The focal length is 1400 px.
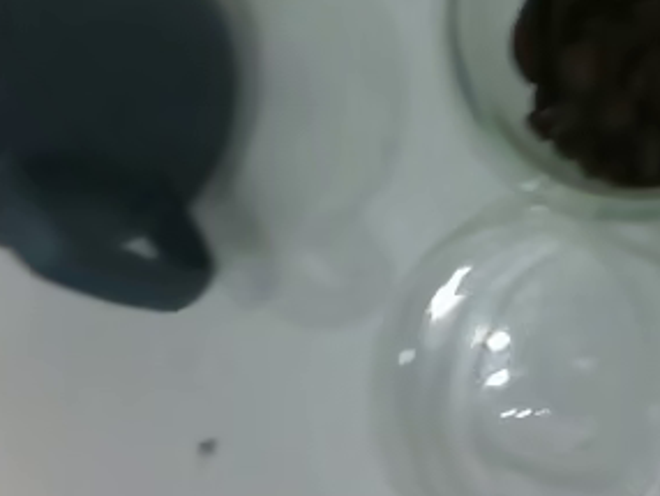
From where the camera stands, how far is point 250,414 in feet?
1.266

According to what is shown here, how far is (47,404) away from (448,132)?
157 mm

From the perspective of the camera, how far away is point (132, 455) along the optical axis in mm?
410

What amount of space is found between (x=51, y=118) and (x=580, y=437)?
14.6 centimetres

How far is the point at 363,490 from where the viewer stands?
1.184 feet

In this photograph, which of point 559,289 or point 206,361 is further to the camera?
point 206,361

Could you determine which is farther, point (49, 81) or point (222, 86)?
point (222, 86)

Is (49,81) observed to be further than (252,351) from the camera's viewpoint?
No

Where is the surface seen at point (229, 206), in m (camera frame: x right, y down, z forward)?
(-0.028, -0.012, 0.398)

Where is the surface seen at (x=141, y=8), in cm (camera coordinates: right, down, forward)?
(-4.8, -6.2, 36.5)

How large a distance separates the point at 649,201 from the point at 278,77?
0.164 metres

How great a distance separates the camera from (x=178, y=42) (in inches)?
14.72

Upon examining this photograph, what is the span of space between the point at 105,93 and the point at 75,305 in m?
0.097

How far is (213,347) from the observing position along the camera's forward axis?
396 mm

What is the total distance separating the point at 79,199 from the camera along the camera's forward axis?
1.153 ft

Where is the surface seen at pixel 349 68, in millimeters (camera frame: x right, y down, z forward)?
(5, -49, 377)

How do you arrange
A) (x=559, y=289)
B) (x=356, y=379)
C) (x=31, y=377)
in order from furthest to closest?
(x=31, y=377) → (x=356, y=379) → (x=559, y=289)

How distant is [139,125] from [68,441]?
110 mm

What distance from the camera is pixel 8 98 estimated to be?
1.093 feet

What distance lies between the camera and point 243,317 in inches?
15.37

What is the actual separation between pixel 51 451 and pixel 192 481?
5.6cm

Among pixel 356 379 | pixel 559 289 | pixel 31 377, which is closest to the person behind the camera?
pixel 559 289

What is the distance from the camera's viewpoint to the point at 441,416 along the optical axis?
0.349 metres
